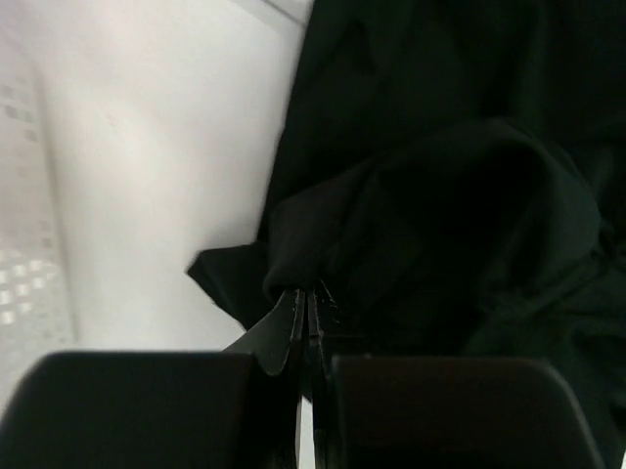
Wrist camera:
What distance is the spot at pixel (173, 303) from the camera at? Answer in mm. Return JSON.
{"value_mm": 241}
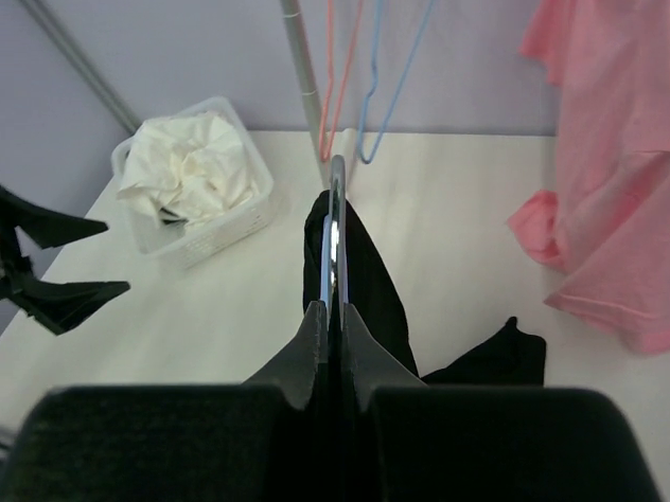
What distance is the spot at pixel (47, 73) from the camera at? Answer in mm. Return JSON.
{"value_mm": 856}
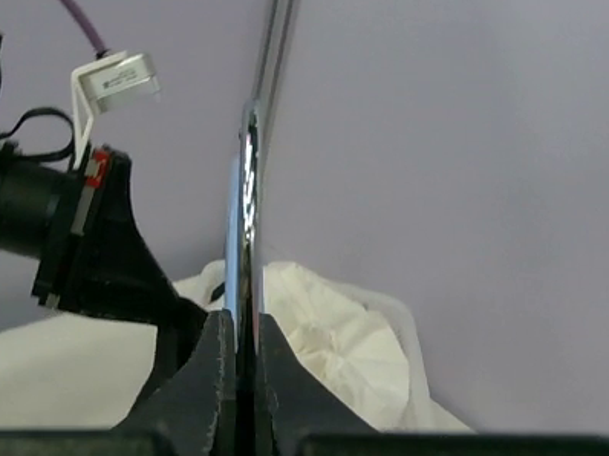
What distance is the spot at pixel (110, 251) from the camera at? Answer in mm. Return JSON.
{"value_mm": 346}
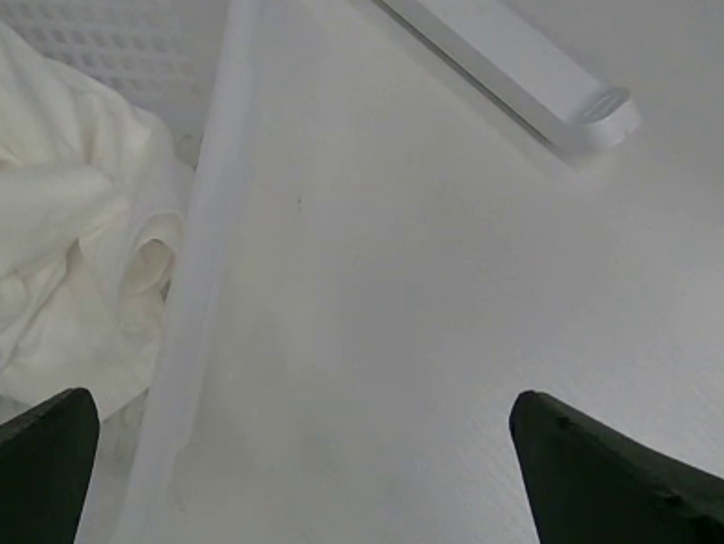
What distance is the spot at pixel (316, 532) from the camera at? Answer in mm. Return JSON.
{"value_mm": 317}
